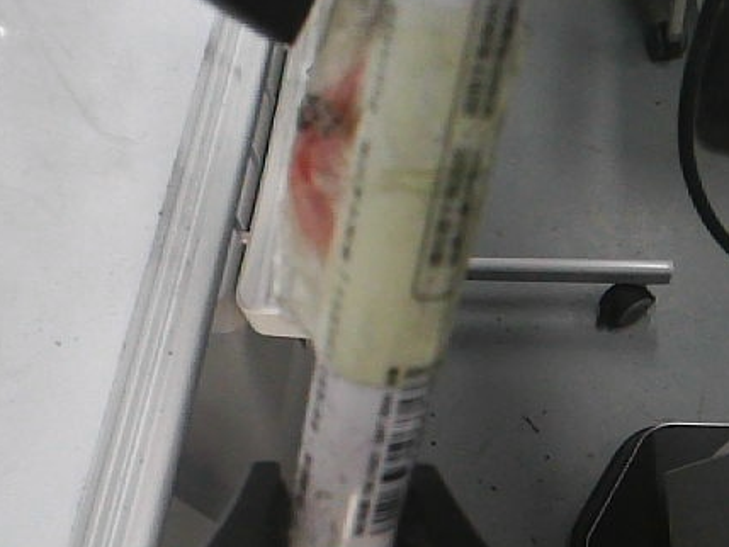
depth difference (the spot at pixel (170, 308) farther than the spot at pixel (310, 503)): 11.5 cm
line length the spot at pixel (310, 503) to the spot at pixel (393, 228): 3.9 cm
Euclidean distance the spot at pixel (170, 308) to the spot at pixel (311, 501): 12.5 cm
